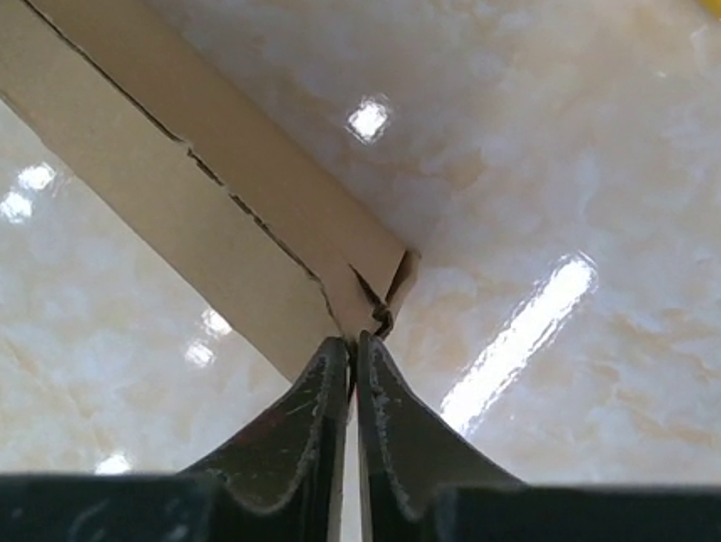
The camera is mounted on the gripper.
Input: Work out how far the paper box at <152, 137> is from the camera's viewpoint.
Output: 164 millimetres
Input: Between the paper box at <152, 137> and the spot at <106, 66>, how far is it?
Output: 23 millimetres
Input: Quick one: depth of the spot at <106, 66>?
Output: 167 millimetres
